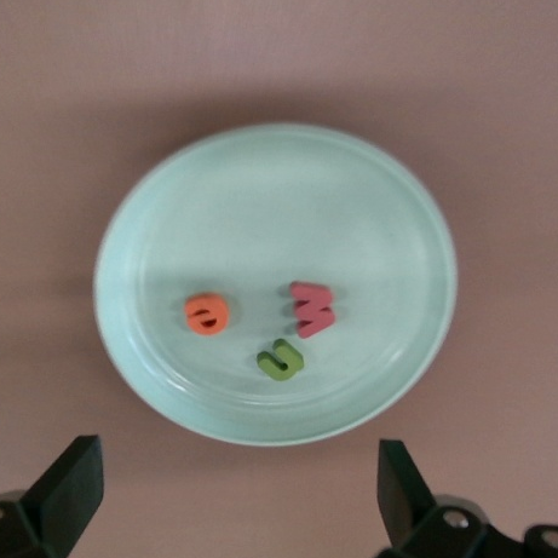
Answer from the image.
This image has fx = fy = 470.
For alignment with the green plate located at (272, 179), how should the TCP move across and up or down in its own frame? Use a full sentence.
To face the green plate located at (272, 179) head-on, the hand should translate 1.0 cm to the right and 10.2 cm up.
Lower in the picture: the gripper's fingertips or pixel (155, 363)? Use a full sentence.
The gripper's fingertips are lower in the picture.
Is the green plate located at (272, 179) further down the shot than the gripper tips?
No.
